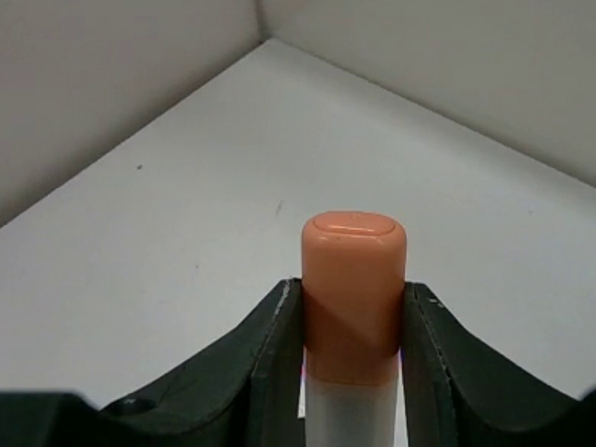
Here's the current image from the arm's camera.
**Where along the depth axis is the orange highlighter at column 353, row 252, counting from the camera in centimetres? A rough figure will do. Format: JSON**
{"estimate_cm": 13}

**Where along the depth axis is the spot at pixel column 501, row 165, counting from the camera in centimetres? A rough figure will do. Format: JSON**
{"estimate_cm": 56}

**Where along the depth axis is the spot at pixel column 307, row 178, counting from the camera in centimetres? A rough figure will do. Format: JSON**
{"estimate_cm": 58}

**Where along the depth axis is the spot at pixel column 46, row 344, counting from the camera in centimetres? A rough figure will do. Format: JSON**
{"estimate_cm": 49}

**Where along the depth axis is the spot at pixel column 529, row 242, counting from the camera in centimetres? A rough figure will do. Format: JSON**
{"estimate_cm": 50}

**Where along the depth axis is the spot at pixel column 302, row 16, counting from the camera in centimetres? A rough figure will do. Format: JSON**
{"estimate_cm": 68}

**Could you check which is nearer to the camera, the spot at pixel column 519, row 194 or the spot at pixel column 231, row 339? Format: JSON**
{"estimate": "spot at pixel column 231, row 339"}

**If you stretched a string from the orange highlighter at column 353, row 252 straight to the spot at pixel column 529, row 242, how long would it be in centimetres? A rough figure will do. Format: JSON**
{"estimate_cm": 41}

